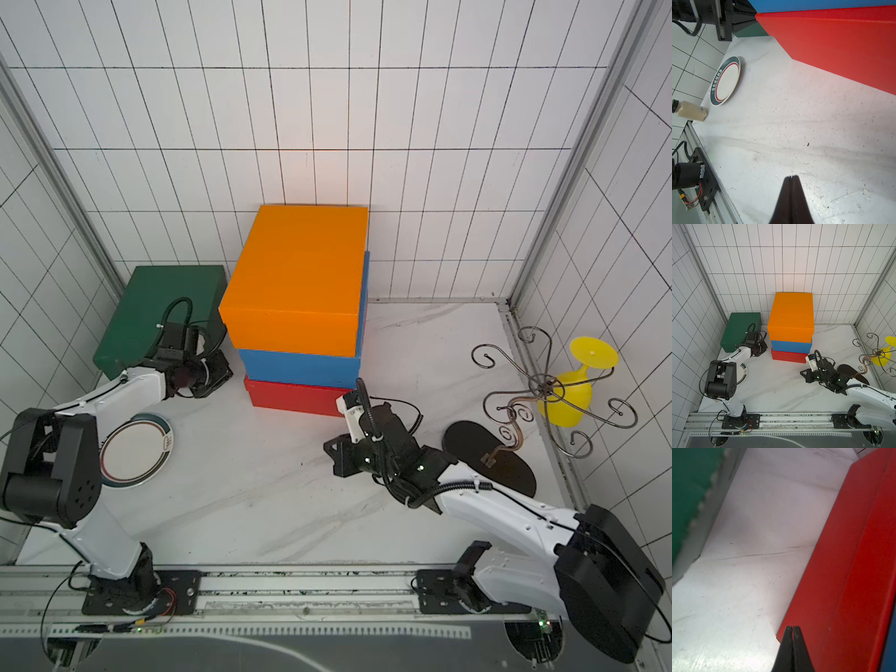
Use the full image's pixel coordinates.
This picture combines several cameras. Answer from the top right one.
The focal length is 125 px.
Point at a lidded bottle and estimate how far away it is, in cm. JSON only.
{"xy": [688, 111], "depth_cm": 44.2}
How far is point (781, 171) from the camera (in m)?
0.237
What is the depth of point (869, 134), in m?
0.177
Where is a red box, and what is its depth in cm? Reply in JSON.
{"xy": [859, 44], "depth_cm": 12.7}
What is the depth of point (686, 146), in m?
0.455
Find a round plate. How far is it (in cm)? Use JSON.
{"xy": [725, 81], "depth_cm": 47.1}
